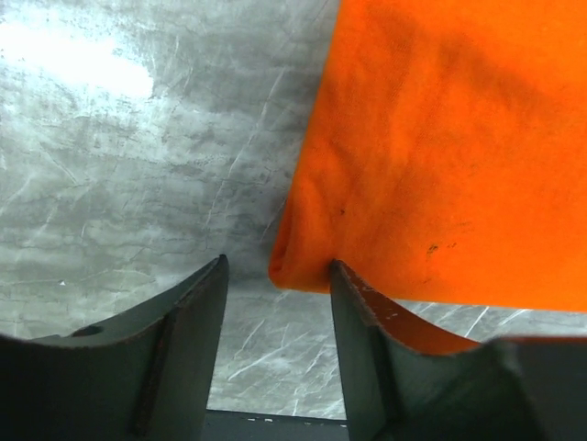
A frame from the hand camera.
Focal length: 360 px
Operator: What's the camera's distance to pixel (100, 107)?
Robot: ~11 cm
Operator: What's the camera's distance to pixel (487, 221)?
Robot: ~15 cm
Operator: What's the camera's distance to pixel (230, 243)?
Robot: ~15 cm
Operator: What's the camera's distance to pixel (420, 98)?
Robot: ~12 cm
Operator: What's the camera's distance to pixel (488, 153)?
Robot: ~13 cm
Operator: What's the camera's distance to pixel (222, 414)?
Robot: ~21 cm
